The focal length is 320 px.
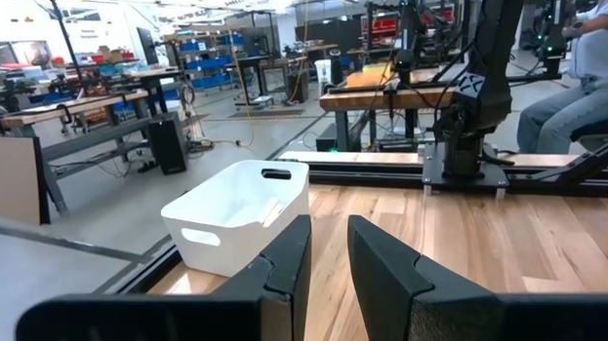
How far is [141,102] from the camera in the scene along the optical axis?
11.829 ft

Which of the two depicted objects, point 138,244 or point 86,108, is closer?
point 138,244

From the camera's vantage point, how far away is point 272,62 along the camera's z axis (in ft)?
18.36

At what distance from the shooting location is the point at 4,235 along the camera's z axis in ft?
8.14

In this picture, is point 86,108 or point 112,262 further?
point 86,108

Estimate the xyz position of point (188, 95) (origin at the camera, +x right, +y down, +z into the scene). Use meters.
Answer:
(-1.960, -1.268, 5.380)

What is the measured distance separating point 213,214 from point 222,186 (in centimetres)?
4.9

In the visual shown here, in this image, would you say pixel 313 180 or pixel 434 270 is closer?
pixel 434 270

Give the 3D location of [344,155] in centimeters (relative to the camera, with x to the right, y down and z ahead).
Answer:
(9.3, -3.5, 74.4)

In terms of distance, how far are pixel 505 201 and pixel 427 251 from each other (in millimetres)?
183

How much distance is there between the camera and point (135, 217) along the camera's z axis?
2.51m

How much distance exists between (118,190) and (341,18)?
3.98 metres

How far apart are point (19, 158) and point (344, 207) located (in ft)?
10.11

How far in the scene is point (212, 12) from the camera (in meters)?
5.08

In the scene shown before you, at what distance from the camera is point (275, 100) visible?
5.91m

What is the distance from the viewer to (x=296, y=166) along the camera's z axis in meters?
0.51

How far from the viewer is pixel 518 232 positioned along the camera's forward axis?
1.322ft
